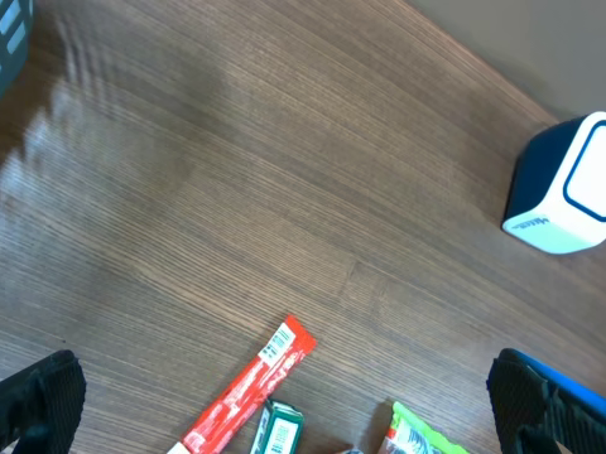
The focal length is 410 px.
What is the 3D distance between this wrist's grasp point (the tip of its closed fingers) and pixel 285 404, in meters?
0.259

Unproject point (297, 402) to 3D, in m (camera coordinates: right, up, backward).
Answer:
(-0.005, -0.144, -0.333)

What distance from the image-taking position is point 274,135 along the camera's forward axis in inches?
14.29

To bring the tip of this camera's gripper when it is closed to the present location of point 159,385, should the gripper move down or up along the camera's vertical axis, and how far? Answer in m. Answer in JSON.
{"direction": "down", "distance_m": 0.083}

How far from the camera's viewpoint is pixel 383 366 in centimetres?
36.7

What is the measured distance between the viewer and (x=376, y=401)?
14.14 inches

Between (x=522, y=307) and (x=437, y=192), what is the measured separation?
15.3 cm

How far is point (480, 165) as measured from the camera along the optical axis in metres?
0.445

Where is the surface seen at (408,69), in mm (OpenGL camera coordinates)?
(109, 164, -430)

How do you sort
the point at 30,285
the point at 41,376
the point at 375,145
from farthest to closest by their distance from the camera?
the point at 375,145, the point at 30,285, the point at 41,376

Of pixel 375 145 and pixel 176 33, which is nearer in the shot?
pixel 176 33

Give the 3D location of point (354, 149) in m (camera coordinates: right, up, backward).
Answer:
(0.048, 0.073, -0.390)

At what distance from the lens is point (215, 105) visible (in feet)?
1.139

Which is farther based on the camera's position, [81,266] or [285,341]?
[285,341]

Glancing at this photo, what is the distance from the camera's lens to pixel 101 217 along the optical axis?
301 mm

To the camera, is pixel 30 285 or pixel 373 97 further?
pixel 373 97

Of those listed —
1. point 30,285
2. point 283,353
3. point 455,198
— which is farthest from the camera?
point 455,198

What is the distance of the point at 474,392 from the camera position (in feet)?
1.303

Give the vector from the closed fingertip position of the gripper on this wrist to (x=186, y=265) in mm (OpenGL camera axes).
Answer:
(-87, 4, -223)

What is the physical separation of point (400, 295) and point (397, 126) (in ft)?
0.548

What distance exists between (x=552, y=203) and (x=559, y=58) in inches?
6.59

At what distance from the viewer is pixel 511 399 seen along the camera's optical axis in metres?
0.088

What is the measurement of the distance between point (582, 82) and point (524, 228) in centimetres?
17.9

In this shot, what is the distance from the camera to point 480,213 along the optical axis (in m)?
0.434

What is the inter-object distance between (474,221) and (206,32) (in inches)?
12.53

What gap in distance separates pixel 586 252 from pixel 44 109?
0.567 meters

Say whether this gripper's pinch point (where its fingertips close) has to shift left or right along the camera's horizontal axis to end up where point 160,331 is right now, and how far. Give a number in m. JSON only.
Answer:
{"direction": "left", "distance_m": 0.103}
